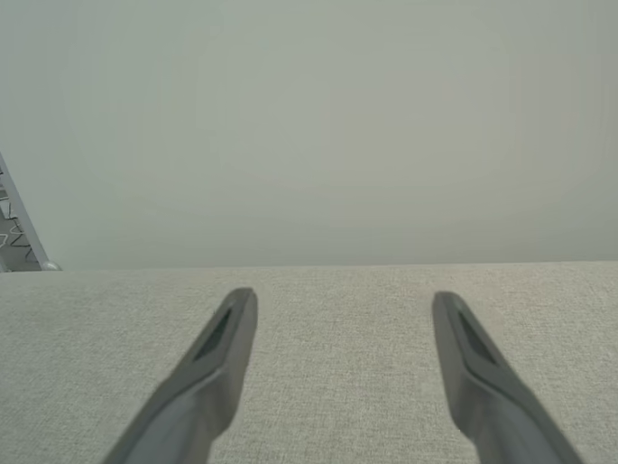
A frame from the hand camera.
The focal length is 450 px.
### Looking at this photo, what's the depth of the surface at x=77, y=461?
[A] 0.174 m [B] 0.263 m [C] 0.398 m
B

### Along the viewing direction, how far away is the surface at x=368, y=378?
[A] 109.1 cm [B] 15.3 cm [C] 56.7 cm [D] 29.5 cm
D

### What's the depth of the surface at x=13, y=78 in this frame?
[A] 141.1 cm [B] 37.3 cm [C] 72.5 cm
C

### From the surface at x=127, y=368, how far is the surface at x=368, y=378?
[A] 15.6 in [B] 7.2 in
B

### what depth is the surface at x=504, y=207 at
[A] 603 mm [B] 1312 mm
A

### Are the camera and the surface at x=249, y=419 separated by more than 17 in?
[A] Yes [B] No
B

